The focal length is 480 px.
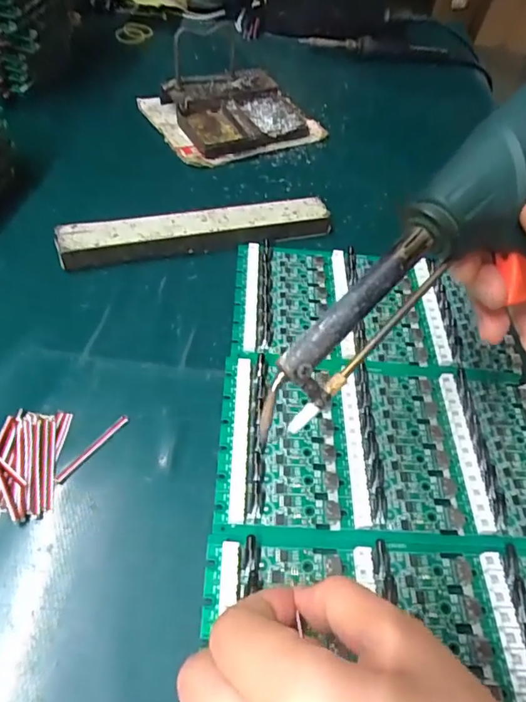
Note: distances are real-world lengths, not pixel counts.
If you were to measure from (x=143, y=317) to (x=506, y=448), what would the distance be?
0.235 m

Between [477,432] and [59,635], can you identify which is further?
[477,432]

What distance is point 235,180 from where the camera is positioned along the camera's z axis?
41.0 cm

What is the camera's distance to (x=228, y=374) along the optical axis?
0.288m

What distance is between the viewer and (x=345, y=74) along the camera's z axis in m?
0.548

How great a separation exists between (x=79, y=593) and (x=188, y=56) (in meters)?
0.549

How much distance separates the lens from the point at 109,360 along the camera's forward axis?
288 millimetres

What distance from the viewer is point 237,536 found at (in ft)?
0.760

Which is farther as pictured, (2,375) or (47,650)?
(2,375)

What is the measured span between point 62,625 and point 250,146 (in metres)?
0.389

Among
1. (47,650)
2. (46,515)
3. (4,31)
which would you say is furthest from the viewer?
(4,31)

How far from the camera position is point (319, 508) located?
0.798ft

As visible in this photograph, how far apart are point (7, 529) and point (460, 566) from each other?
21.7cm

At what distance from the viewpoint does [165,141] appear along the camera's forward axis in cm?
43.5

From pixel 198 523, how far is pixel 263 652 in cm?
9.6

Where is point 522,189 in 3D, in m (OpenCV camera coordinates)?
(0.105, -0.065, 0.192)

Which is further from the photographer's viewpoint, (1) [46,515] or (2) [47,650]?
(1) [46,515]

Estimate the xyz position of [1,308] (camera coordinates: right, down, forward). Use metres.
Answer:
(-0.169, -0.027, 0.308)

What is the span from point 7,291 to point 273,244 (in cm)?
18.9

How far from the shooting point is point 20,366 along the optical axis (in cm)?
28.1

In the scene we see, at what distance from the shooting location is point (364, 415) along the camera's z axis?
27.6 centimetres

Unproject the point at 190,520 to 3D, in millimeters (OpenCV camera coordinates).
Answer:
(-37, 85, 239)

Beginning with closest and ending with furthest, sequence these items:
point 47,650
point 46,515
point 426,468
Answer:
point 47,650 → point 46,515 → point 426,468
